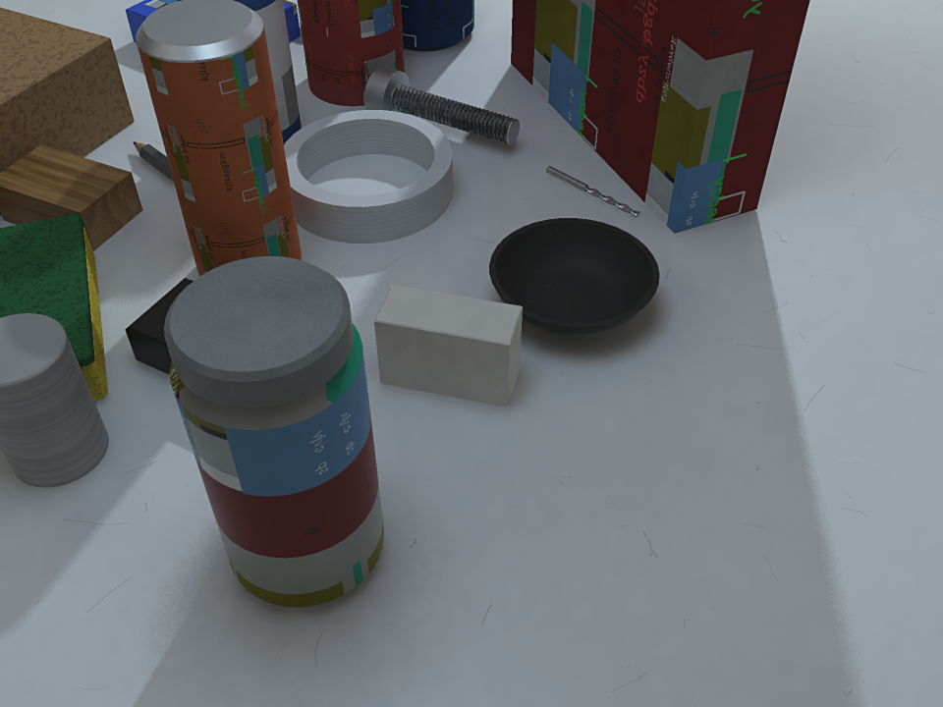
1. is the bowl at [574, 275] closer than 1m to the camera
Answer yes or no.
Yes.
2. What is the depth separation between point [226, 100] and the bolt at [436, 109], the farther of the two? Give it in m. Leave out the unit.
0.168
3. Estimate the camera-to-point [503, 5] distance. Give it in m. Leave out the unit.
0.710
